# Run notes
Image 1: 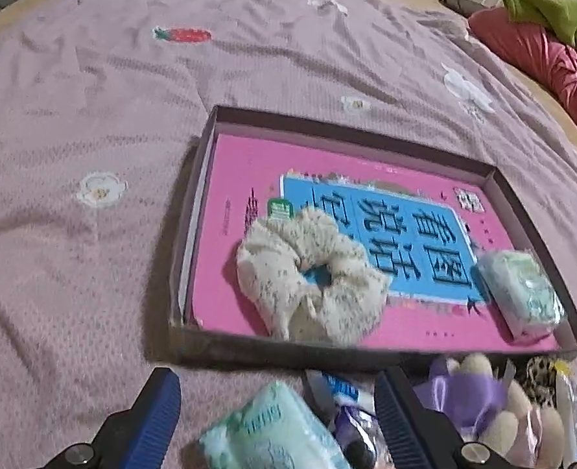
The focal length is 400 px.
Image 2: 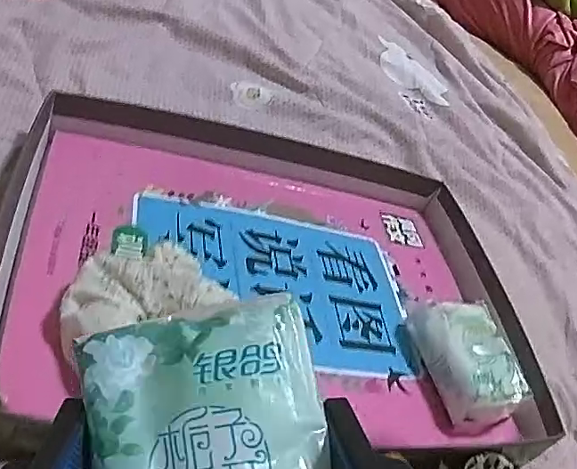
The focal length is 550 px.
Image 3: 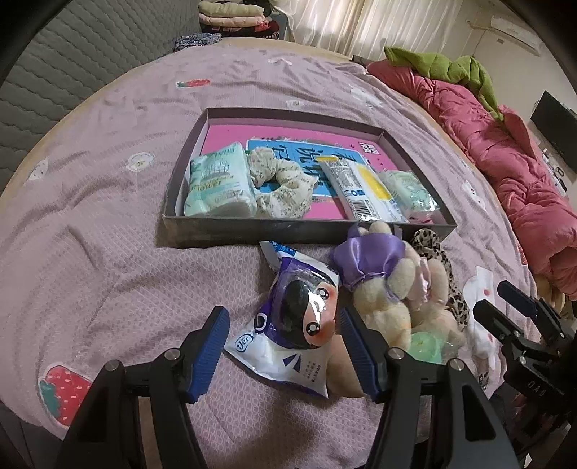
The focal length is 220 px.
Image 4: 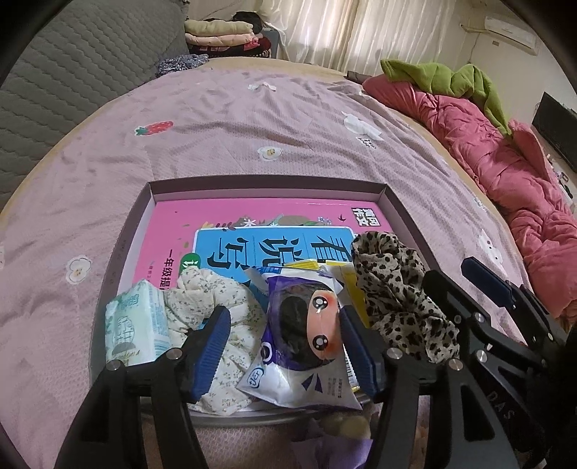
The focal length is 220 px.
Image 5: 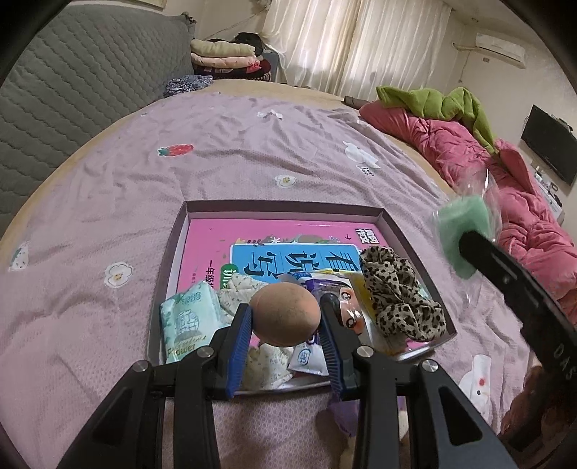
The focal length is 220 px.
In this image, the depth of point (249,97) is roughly seventy-one centimetres.
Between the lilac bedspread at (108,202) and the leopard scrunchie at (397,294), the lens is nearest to the leopard scrunchie.
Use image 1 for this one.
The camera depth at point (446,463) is seven centimetres.
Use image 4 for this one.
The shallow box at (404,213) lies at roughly twenty-four centimetres from the camera.
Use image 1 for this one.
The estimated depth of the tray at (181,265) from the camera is twenty-two centimetres.
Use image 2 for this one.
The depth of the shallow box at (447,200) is forty-two centimetres.
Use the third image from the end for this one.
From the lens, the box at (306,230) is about seventeen centimetres away.
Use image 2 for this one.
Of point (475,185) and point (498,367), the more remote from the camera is point (475,185).
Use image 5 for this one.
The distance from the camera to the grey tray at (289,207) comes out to thirty centimetres.
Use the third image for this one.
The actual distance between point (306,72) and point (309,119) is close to thirty-seven centimetres.
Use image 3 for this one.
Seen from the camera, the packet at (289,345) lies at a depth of thirteen centimetres.
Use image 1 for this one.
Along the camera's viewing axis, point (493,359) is twenty-one centimetres out.
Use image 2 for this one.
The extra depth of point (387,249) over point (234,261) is seven centimetres.
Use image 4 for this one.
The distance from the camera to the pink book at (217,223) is twenty-two centimetres.
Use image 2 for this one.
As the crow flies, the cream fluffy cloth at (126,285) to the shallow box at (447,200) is twenty-seven centimetres.
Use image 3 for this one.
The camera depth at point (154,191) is twenty centimetres.
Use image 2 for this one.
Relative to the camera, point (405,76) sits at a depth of sixty centimetres.
